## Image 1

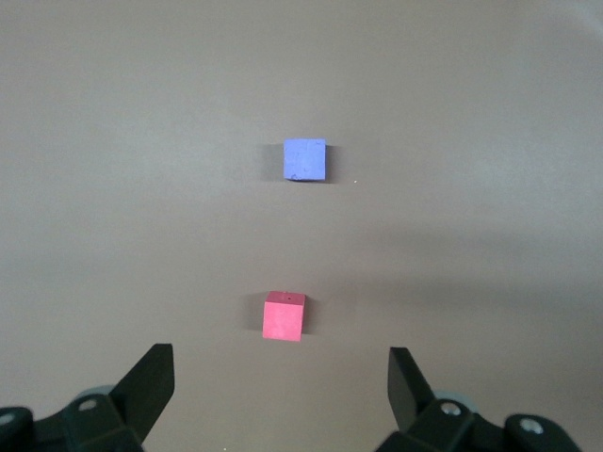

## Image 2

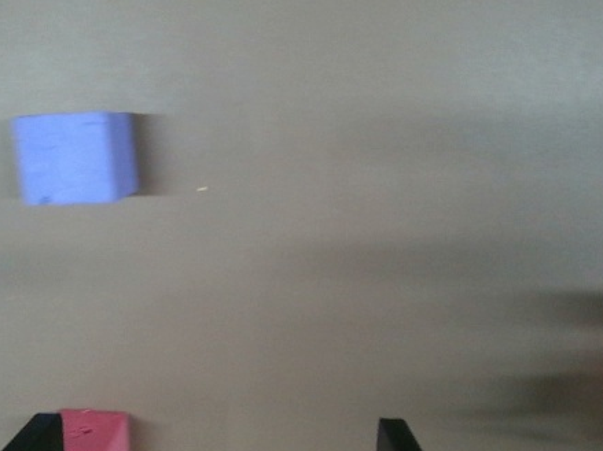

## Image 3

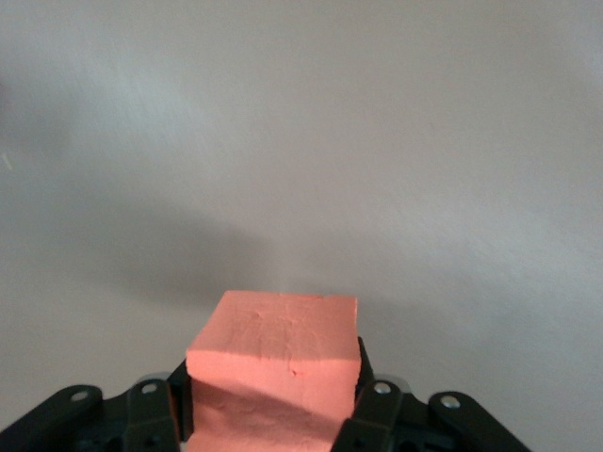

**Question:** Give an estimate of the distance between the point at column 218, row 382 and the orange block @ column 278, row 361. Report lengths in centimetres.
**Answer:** Looks like 2.3 centimetres.

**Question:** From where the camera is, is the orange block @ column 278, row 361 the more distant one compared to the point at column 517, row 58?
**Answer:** No

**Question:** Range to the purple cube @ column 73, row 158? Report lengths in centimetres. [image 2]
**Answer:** That's 33.7 centimetres.

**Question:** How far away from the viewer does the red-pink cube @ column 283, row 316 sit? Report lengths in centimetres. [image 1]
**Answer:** Close to 56.7 centimetres.

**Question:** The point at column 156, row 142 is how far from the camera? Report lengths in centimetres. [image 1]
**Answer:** Roughly 60.3 centimetres from the viewpoint.

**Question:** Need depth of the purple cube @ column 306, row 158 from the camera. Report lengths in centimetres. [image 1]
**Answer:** Roughly 54.1 centimetres from the viewpoint.

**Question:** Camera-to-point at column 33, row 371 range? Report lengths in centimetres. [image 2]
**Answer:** Roughly 42.8 centimetres from the viewpoint.

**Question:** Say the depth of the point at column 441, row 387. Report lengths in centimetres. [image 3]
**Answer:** It's about 29.3 centimetres away.

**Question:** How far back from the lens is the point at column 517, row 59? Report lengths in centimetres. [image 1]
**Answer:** Approximately 56.1 centimetres.

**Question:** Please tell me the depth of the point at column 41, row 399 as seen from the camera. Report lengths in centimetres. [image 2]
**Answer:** Close to 43.4 centimetres.

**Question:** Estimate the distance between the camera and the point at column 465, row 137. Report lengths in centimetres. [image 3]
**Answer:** Its depth is about 27.1 centimetres.

